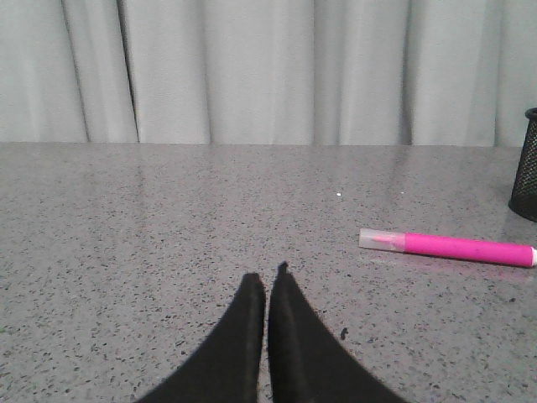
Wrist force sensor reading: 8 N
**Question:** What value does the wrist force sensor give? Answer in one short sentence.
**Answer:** The wrist force sensor reads 8 N.

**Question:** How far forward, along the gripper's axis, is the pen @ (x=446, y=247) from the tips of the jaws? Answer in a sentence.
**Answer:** Along the gripper's pointing direction, the pen @ (x=446, y=247) lies ahead of the fingertips by 187 mm.

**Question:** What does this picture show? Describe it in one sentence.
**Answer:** A dark gripper reaches over a speckled grey surface where a bright pink pen or marker lies, with a black container at the right edge and white curtain-like folds behind.

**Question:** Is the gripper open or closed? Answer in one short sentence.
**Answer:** The gripper is closed.

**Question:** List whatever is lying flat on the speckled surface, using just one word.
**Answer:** Marker

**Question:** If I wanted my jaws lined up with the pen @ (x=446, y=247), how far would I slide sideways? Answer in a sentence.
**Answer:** Measured sideways from the fingers, the position of the pen @ (x=446, y=247) is 141 mm right.

